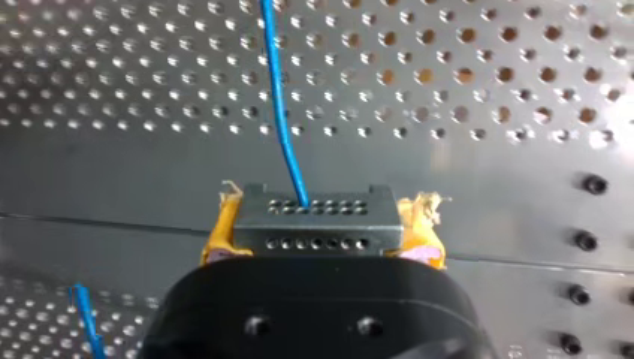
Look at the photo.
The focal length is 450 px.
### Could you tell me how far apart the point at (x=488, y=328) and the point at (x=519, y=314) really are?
2.1 centimeters

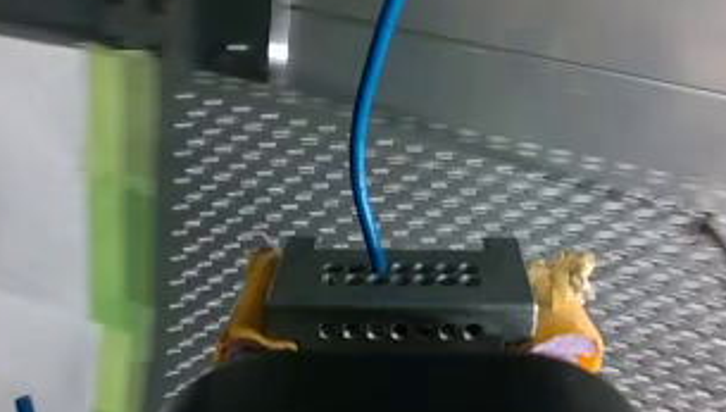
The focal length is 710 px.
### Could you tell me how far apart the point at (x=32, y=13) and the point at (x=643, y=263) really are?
48.0 centimeters

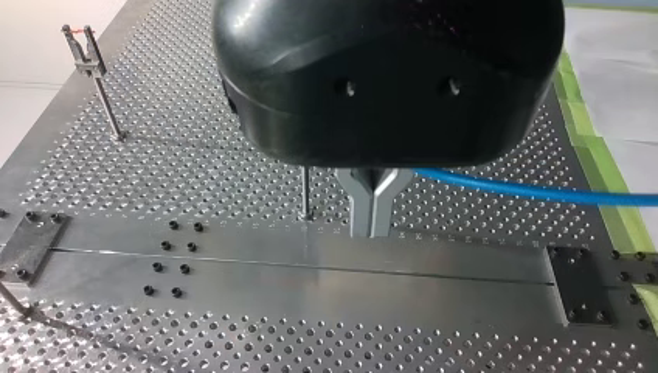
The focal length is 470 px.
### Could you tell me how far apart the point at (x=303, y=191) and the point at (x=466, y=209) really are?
21.1 centimeters

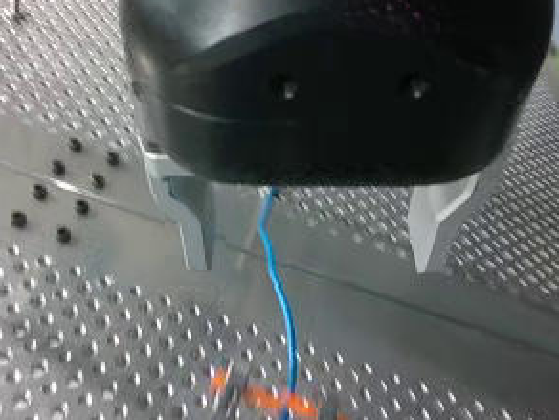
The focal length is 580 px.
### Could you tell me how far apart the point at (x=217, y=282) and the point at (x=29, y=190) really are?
14.8 centimeters

